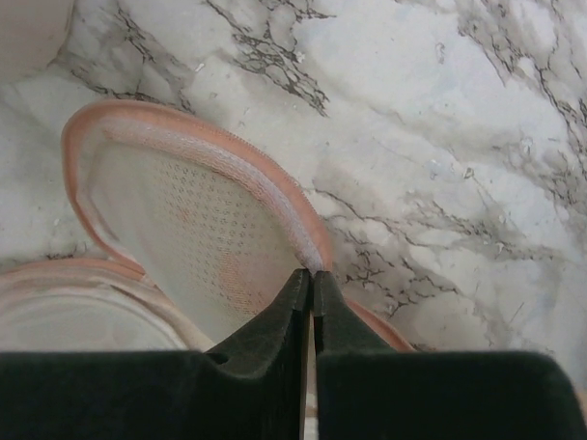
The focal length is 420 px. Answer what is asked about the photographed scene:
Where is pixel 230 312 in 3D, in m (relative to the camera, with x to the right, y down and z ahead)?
(-0.025, 0.037, 0.171)

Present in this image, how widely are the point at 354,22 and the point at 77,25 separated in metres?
0.156

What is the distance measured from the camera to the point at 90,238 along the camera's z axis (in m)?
0.260

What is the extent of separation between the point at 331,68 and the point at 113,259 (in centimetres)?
17.1

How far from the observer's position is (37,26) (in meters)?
0.212

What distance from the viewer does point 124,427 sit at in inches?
1.23

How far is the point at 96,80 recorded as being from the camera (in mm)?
247

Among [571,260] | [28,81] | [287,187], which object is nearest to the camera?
[287,187]

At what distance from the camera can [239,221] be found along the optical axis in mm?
154

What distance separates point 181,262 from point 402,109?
0.553ft

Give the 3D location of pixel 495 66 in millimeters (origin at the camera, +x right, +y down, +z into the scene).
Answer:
(130, -99, 259)

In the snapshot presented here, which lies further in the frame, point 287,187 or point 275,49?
point 275,49

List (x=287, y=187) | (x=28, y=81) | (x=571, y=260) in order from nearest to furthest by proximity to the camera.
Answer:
(x=287, y=187), (x=28, y=81), (x=571, y=260)

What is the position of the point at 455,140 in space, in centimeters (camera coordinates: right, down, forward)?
(10.6, -5.2, 26.5)

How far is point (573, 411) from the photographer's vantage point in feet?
0.098

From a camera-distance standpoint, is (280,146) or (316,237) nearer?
(316,237)

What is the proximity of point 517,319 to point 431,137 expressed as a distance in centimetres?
14.9

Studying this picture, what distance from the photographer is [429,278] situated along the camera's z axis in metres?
0.280

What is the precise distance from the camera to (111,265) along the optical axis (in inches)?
9.85

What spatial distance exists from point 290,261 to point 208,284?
3.7cm

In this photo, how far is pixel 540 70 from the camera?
261 millimetres

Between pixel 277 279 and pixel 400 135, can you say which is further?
pixel 400 135

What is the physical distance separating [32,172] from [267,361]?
239 mm
